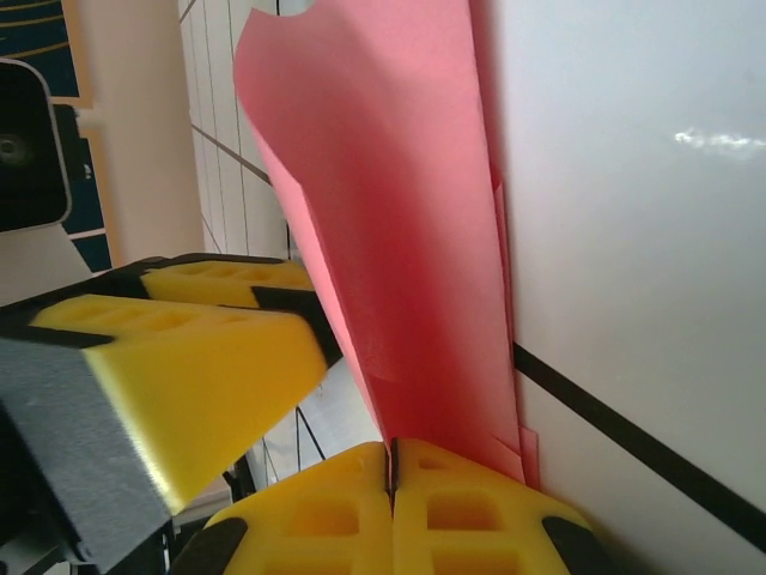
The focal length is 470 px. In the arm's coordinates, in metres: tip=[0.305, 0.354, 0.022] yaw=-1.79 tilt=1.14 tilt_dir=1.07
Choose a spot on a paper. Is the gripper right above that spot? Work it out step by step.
Paper: at (357, 92)
Spot straight below the gripper: (448, 451)
Gap right in the image ~ -0.010 m
Gap up in the image ~ 0.072 m
Image right, in the arm's axes = (cos(yaw), sin(yaw)) = (cos(-1.79), sin(-1.79)) = (-0.217, -0.976)
Image up, in the arm's axes = (-sin(yaw), cos(yaw)) = (0.976, -0.217)
Move = gap right * image right + gap up * image up = -0.010 * (-0.217, -0.976) + 0.072 * (0.976, -0.217) = (0.072, -0.006) m
New position = tip + move = (0.305, 0.354) + (0.072, -0.006) = (0.377, 0.348) m
Length of the move = sqrt(0.072**2 + (-0.006)**2) = 0.072 m
Lined up (within 0.02 m)? 0.072 >= 0.02, so no
